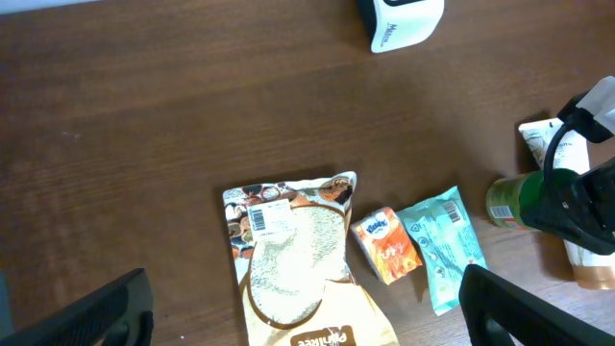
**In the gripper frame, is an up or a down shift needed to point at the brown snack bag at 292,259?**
down

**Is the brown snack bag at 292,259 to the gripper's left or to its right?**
left

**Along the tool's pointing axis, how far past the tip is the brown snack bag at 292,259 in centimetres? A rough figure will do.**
20

